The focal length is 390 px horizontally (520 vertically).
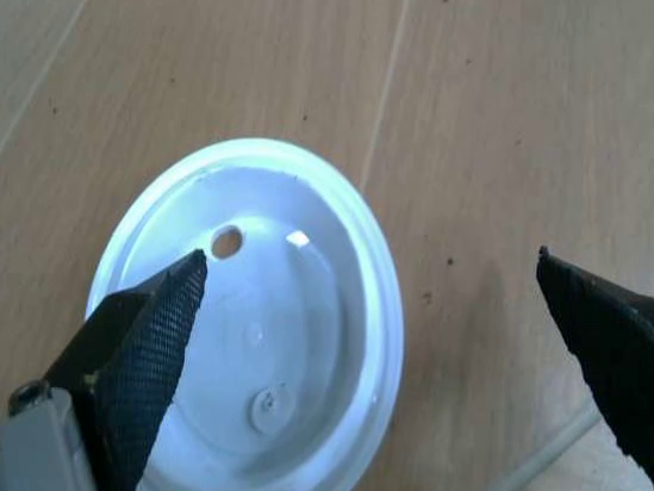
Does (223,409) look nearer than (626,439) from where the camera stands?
No

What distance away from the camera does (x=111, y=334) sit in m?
0.081

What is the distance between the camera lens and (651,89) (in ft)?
0.556

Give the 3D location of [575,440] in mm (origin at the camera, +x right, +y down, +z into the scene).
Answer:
(82, 48, 124)

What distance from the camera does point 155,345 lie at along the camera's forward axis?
91mm

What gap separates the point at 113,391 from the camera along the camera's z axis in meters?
0.074

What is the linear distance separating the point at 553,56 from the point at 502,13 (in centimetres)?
2.8

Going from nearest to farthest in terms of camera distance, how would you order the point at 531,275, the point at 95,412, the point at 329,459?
the point at 95,412, the point at 329,459, the point at 531,275

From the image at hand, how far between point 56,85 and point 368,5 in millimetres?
138

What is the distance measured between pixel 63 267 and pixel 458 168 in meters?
0.151

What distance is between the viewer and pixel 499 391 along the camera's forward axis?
12.8 cm

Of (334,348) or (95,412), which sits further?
(334,348)

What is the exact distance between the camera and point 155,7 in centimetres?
17.6

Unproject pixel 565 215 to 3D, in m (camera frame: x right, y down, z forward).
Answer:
(0.093, -0.009, 0.149)

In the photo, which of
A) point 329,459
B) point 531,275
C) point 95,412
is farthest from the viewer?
point 531,275

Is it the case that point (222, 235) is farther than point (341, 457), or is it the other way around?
point (222, 235)

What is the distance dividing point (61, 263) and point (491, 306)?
0.155m

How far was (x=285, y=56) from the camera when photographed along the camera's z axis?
0.555 ft

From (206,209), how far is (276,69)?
0.191ft

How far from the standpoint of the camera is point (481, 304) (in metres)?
0.137

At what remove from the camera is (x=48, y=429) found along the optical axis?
6.4 centimetres

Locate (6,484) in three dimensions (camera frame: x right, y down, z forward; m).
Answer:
(-0.051, 0.029, 0.061)

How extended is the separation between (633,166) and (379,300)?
4.70 inches
